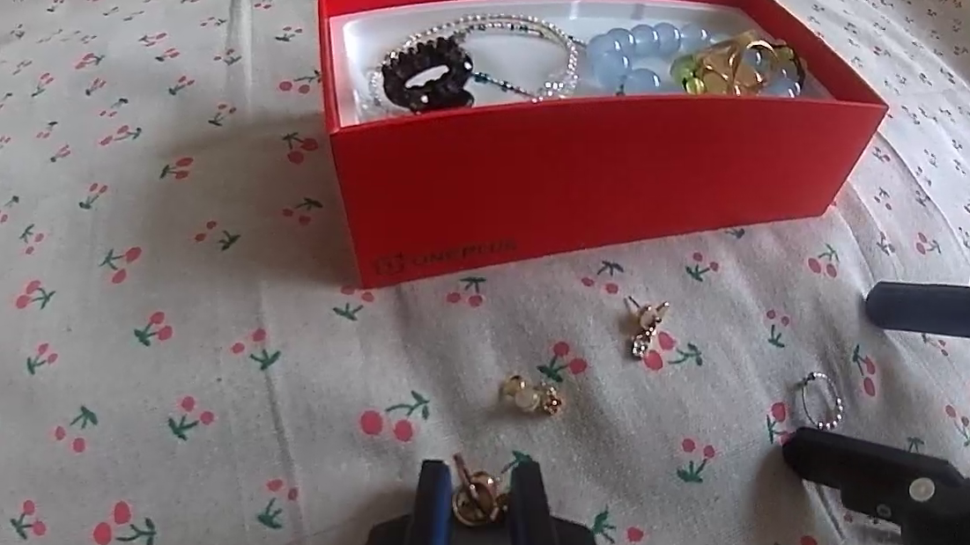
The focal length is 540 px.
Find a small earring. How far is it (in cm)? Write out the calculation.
Pixel: (527, 396)
Opposite edges: (500, 387), (562, 405)
Size in pixels = √((562 - 500)² + (405 - 387)²) = 65 px
True size ≈ 1.7 cm
Distance from the camera = focal length · true size / size in pixels = 540 · 1.7 / 65 = 14.1 cm
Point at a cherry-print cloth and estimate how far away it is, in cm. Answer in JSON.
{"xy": [101, 388], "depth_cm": 12.3}
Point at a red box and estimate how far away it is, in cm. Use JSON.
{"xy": [458, 189], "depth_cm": 12.9}
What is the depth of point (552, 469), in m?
0.131
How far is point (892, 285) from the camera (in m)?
0.151
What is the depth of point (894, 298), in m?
0.148
